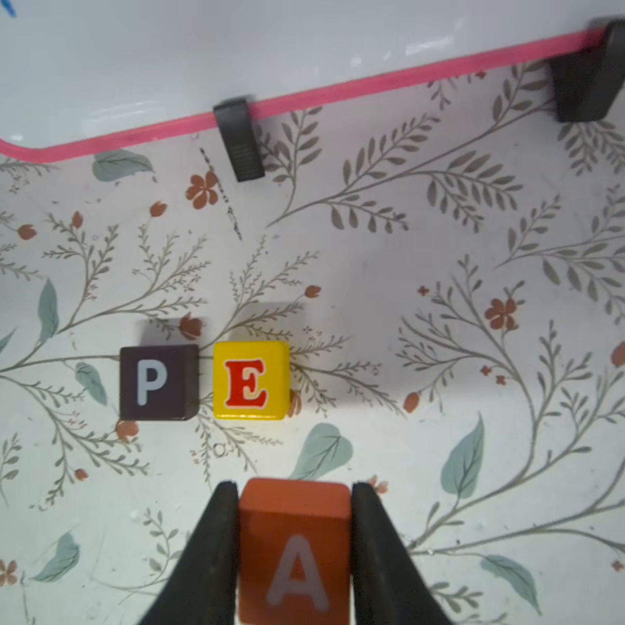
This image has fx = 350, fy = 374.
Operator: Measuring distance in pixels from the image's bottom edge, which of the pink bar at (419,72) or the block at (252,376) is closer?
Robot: the block
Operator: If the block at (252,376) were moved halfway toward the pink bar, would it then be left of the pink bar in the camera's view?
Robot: yes
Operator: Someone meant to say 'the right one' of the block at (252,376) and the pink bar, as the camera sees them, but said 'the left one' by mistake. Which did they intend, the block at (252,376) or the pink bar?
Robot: the pink bar
